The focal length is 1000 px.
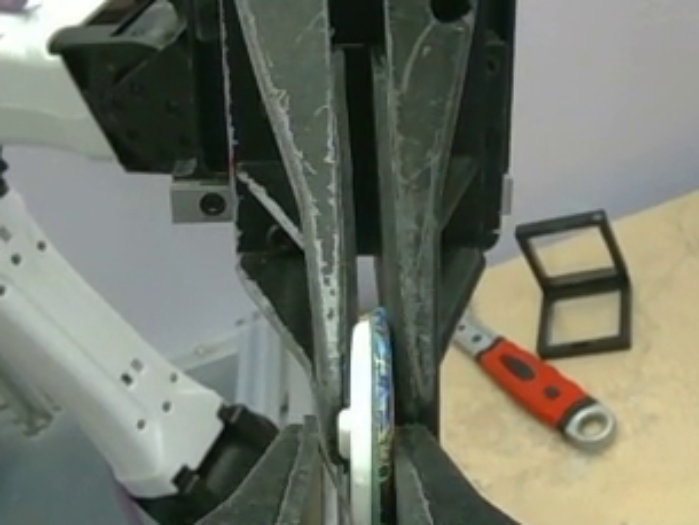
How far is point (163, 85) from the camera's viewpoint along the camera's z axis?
333 mm

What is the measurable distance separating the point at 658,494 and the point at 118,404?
1.100 feet

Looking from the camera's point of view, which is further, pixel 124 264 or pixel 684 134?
pixel 124 264

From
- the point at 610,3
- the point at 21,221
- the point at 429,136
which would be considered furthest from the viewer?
the point at 610,3

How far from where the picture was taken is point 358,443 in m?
0.142

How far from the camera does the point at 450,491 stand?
10.8 centimetres

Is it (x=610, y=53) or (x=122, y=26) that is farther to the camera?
(x=610, y=53)

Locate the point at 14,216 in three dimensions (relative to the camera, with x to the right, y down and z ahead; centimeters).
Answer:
(-17.9, -2.5, 53.8)

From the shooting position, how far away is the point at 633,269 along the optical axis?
2.576 feet

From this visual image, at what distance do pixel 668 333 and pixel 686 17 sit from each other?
249 millimetres

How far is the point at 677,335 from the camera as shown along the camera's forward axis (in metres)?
0.715

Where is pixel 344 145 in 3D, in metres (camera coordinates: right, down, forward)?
(-0.001, -0.021, 0.176)

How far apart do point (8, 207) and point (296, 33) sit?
0.392m

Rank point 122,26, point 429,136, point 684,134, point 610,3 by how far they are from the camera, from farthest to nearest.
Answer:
point 684,134 → point 610,3 → point 122,26 → point 429,136

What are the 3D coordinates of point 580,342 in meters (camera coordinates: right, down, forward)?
(0.173, 0.059, 0.745)

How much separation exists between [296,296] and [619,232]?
664mm

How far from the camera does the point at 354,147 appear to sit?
0.186 meters

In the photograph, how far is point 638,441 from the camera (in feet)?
2.180

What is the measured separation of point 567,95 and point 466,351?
0.222 metres

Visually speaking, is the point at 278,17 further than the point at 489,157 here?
No

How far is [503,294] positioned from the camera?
2.715 ft

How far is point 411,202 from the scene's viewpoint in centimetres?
17.1

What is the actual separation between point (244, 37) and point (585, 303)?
61.1 centimetres
